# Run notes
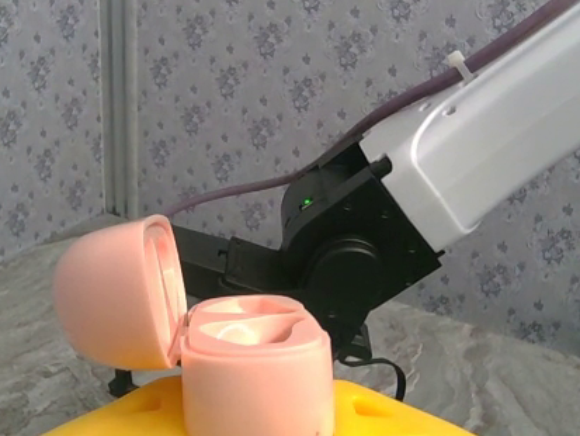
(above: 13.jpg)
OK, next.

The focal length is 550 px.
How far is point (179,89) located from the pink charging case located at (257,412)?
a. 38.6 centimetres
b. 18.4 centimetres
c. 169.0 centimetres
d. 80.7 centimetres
d
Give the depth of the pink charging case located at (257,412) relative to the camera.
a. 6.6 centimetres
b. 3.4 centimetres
a
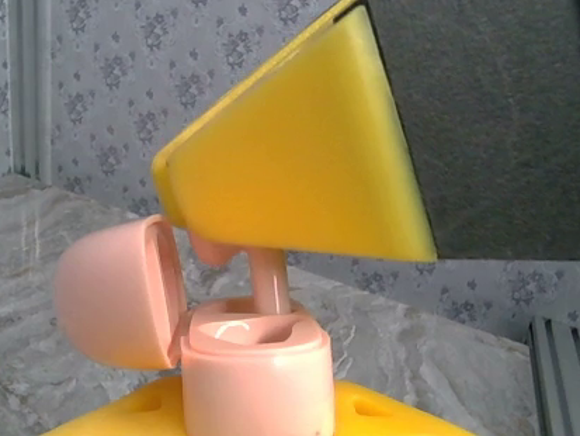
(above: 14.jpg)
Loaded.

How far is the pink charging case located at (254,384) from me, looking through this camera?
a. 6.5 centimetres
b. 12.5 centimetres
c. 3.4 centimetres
a
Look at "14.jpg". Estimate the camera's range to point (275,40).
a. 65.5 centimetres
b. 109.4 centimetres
a
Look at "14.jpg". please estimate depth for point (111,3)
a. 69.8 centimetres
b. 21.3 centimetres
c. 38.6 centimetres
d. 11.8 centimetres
a
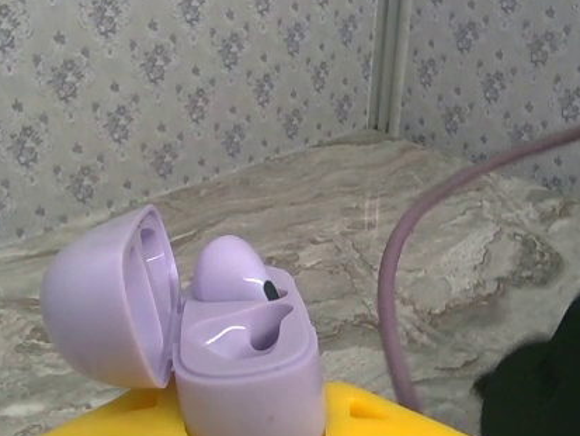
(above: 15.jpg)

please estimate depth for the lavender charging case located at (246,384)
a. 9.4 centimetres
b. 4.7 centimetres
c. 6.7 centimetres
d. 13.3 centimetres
c
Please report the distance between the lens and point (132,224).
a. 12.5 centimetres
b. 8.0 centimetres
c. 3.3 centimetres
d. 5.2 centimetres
b
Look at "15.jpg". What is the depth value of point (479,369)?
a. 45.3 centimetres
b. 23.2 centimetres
a
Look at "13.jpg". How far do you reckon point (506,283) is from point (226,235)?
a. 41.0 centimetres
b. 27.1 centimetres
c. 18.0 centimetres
a
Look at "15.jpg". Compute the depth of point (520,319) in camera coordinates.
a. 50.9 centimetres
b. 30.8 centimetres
a
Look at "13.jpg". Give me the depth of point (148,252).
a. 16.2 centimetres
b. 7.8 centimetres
b
